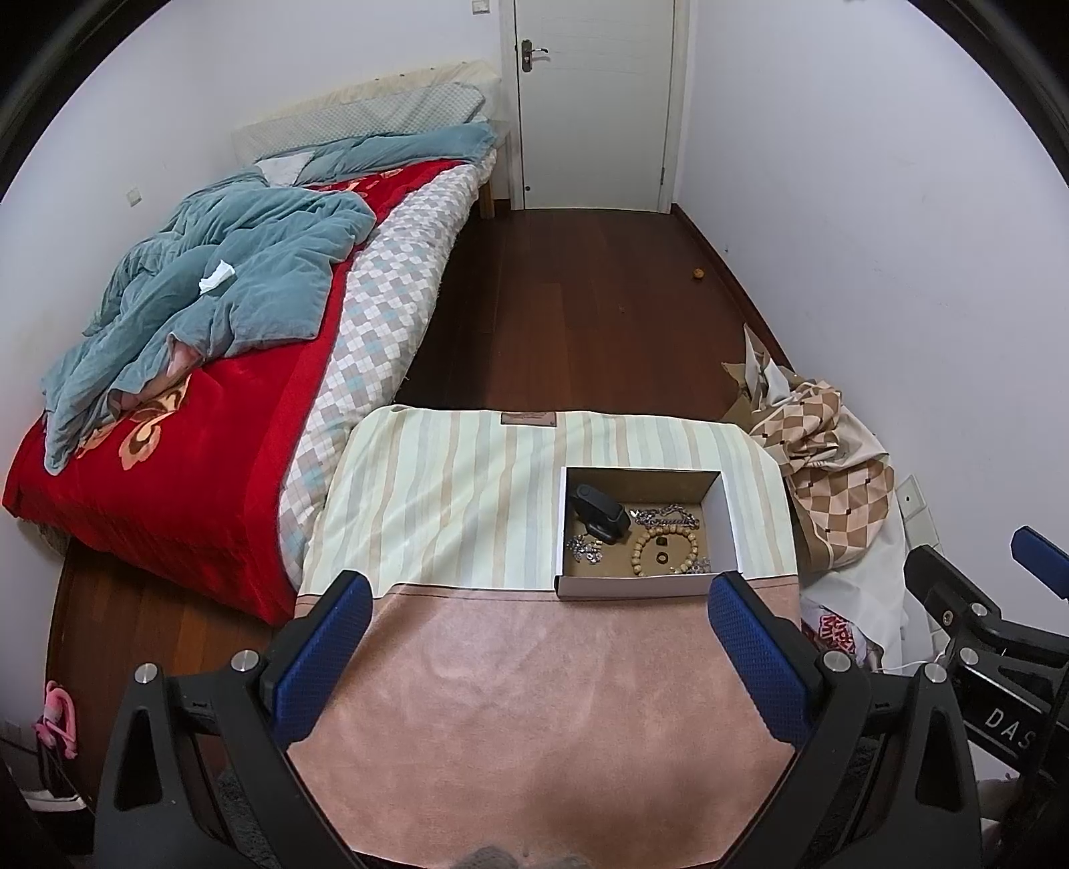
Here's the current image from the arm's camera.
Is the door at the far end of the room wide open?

No, it's closed.

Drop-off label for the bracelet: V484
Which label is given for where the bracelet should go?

V484

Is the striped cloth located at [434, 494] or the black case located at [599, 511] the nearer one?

the black case

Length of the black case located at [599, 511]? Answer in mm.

79 mm

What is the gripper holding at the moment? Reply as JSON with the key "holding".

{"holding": null}

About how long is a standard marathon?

About 42.2 kilometres

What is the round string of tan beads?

It is a beaded bracelet.

